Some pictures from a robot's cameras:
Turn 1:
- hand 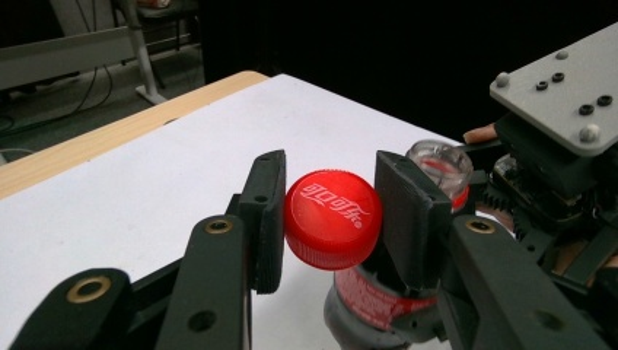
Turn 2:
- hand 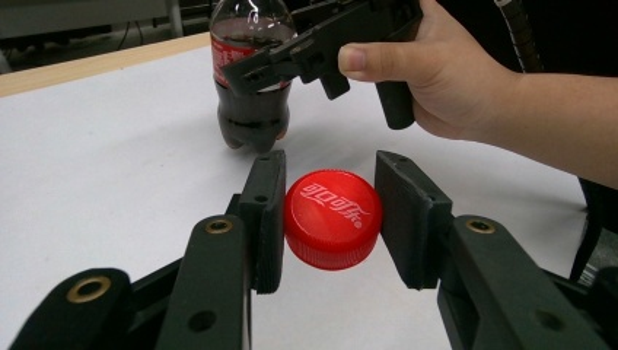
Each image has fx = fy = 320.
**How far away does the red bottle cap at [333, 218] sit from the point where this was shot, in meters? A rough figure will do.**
0.09 metres

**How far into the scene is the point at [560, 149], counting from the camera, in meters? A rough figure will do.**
0.22 metres

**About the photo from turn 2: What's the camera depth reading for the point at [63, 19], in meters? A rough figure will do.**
1.26 metres

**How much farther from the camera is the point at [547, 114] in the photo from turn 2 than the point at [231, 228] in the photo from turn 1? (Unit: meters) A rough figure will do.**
0.14 metres

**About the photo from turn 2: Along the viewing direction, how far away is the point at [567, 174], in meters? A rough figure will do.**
0.34 metres

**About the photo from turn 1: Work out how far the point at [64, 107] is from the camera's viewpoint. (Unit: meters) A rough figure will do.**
1.51 metres

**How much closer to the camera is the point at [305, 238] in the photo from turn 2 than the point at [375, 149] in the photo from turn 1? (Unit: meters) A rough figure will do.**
0.39 metres

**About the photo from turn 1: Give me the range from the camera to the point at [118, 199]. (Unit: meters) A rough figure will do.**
0.37 metres

